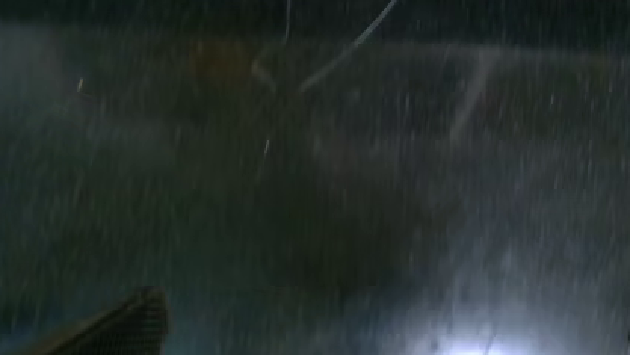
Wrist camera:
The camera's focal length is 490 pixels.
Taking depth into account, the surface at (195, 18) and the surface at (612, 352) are 36 cm apart.
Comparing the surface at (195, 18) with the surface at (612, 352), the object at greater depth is the surface at (195, 18).
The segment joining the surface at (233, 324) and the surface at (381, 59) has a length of 20 cm.
